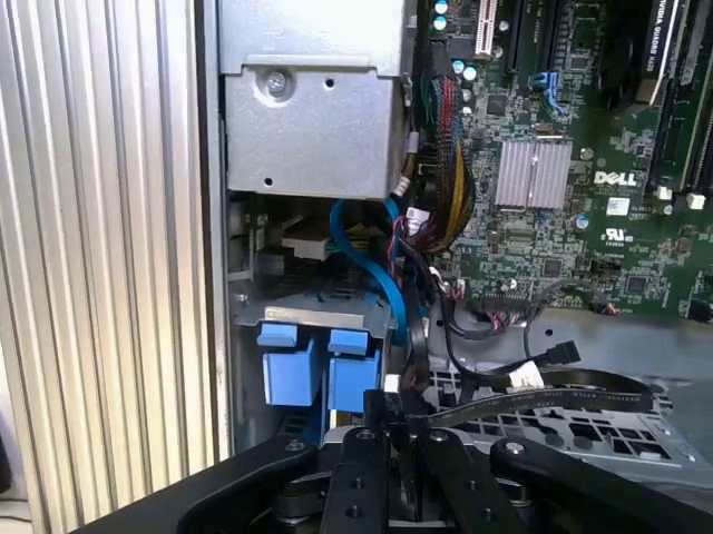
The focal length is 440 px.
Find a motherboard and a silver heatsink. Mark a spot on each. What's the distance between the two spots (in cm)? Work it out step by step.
Motherboard: pixel (587, 94), depth ~ 27.4 cm
Silver heatsink: pixel (533, 166), depth ~ 28.2 cm
Offset across the image ~ 5.4 cm
Depth offset = 28.2 - 27.4 = 0.8 cm
Straight-line distance = sqrt(offset across the image**2 + depth offset**2) = sqrt(5.4**2 + 0.8**2) = 5.5 cm
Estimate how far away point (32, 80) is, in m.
0.34
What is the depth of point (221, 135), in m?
0.17
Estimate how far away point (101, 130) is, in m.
0.35
